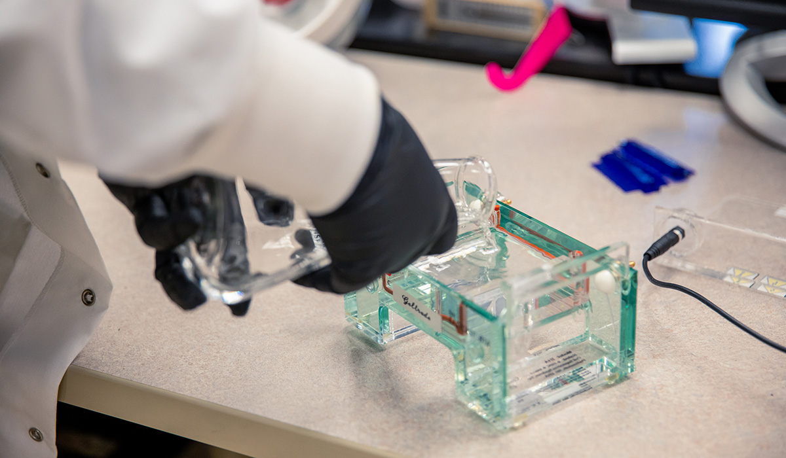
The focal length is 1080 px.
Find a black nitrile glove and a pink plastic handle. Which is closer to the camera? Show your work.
Black nitrile glove: at (386, 214), depth ≈ 60.2 cm
Pink plastic handle: at (534, 53), depth ≈ 108.9 cm
Comparison: 60.2 < 108.9
Closer to the camera: black nitrile glove
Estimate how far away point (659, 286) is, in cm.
77.0
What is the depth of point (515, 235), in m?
0.719
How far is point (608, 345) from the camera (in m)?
0.694
